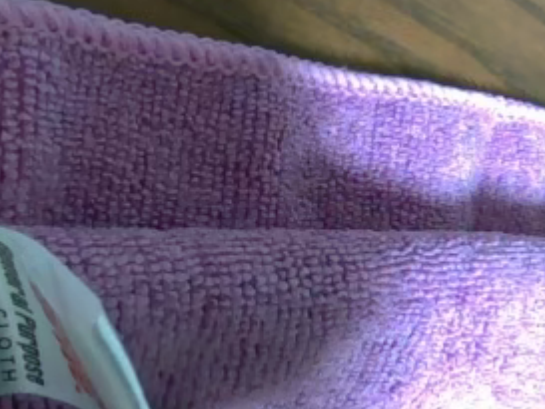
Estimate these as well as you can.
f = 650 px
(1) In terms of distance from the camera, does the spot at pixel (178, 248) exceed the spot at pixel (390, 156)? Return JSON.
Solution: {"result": false}
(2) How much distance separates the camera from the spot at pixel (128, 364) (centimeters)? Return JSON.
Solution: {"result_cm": 8.0}
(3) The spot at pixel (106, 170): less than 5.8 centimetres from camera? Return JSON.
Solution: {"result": false}
